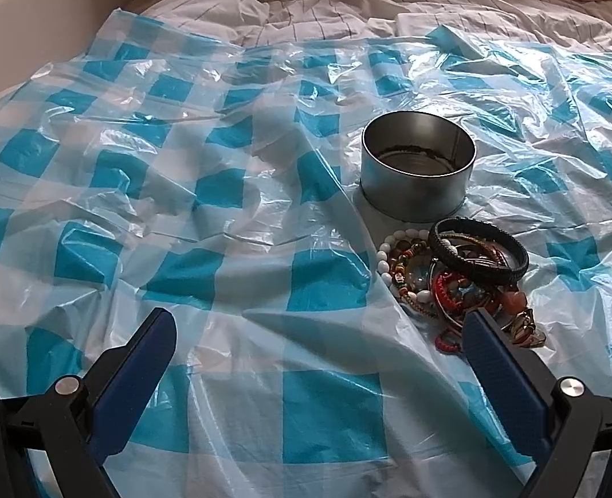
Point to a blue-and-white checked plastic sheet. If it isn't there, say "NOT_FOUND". [204, 195]
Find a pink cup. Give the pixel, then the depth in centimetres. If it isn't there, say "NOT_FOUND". NOT_FOUND
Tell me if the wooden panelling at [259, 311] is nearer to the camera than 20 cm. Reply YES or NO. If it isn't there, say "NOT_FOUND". NOT_FOUND
